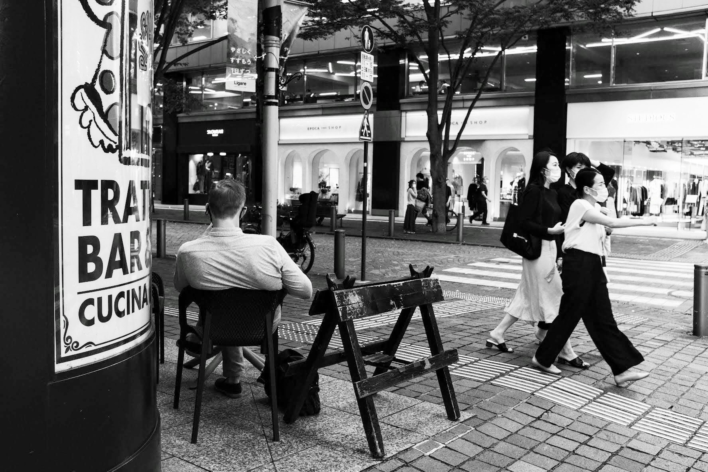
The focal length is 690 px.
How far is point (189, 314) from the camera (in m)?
8.01
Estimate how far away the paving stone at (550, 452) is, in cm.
409.4
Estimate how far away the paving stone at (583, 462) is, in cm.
395.7
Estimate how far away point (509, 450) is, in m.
4.07
